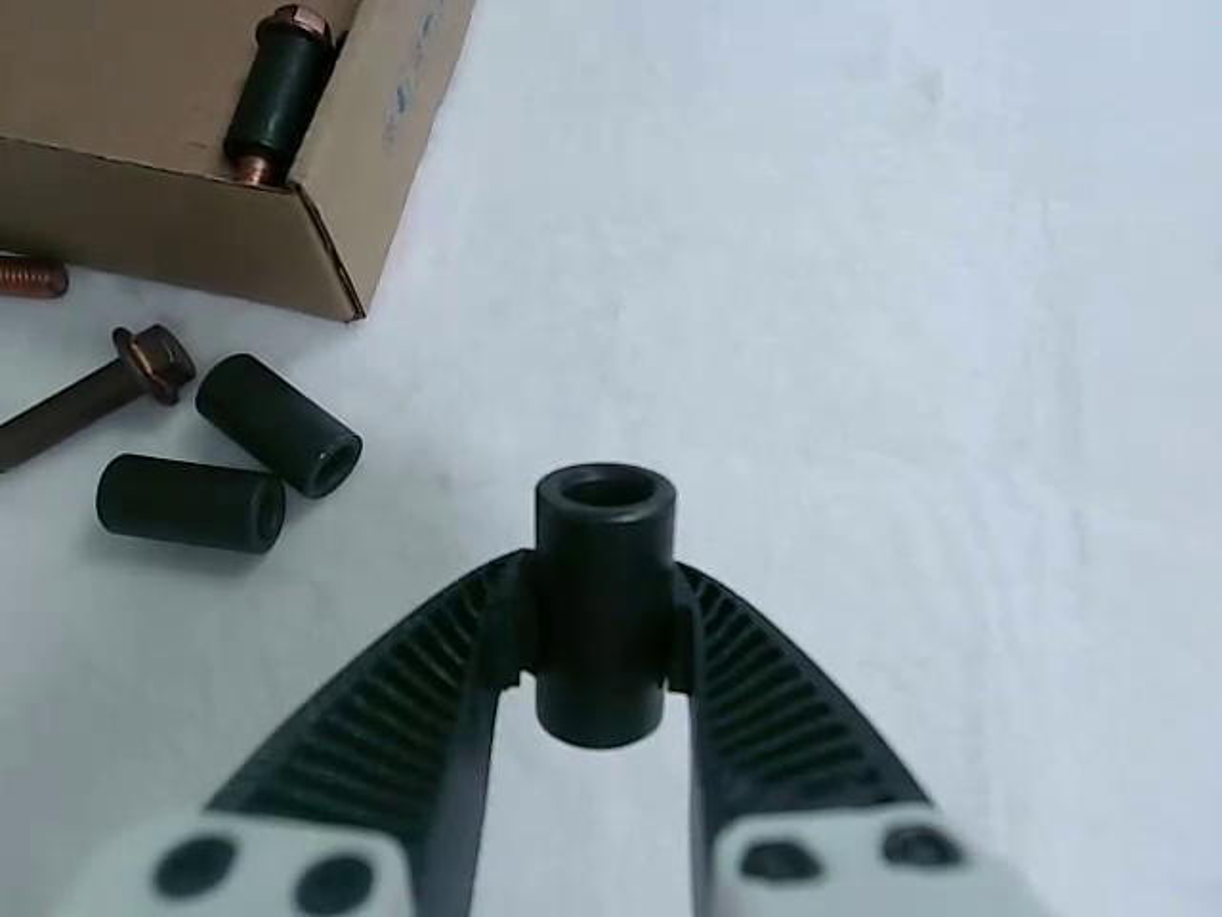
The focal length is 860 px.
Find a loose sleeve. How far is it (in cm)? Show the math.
Position in the image: (275, 419)
Edge pixels: (208, 373), (345, 476)
Size in the image = sqrt((345 - 208)^2 + (476 - 373)^2) = 171 px
True size ≈ 3.8 cm
Depth = focal length * true size / size in the image = 860 * 3.8 / 171 = 19.1 cm
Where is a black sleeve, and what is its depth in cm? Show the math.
Position in the image: (602, 518)
Edge pixels: (601, 748), (609, 463)
Size in the image = sqrt((609 - 601)^2 + (748 - 463)^2) = 285 px
True size ≈ 4.2 cm
Depth = focal length * true size / size in the image = 860 * 4.2 / 285 = 12.7 cm
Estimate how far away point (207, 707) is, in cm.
18.5
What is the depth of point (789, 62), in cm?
25.2
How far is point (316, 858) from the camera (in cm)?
7.3
